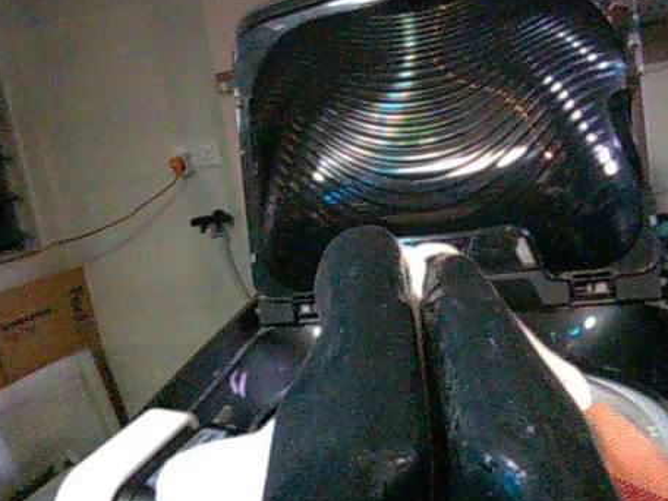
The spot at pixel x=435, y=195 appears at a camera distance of 0.657 m.
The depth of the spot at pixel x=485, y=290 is 0.081 m.
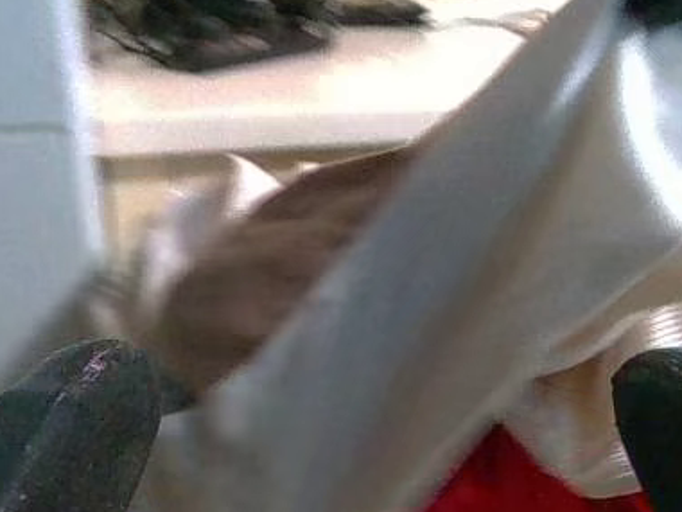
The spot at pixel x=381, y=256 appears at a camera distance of 0.282 m.
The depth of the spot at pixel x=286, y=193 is 0.330 m.
